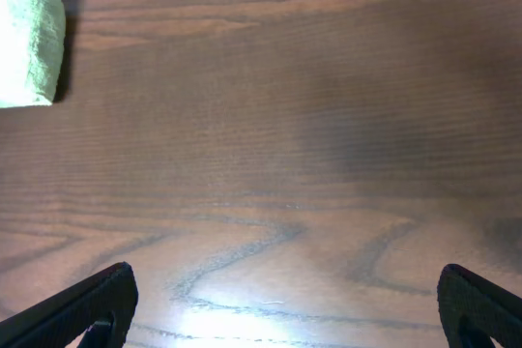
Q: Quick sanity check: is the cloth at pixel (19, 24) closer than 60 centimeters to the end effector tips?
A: yes
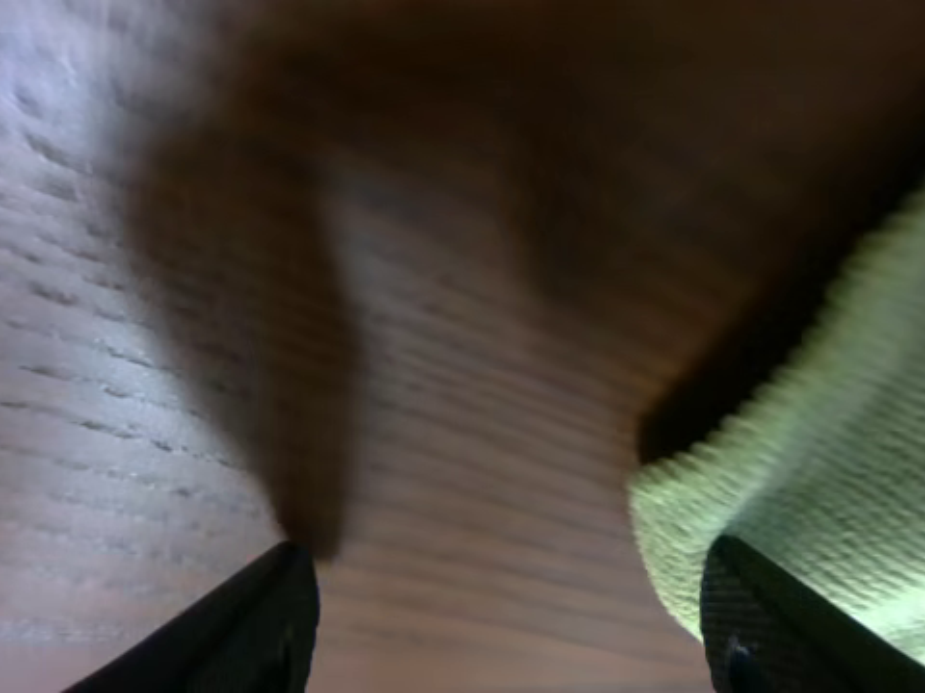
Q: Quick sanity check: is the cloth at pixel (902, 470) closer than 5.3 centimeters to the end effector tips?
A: no
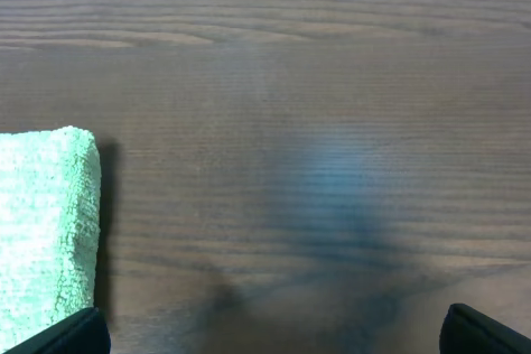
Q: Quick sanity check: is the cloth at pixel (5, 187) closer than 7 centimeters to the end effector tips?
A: no
